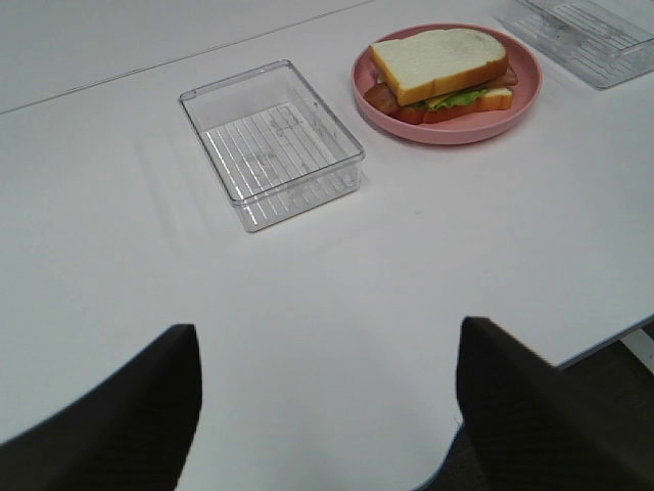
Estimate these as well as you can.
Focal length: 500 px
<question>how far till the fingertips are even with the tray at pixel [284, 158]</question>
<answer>43.1 cm.</answer>
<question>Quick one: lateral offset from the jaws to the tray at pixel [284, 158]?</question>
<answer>Left: 3.8 cm.</answer>
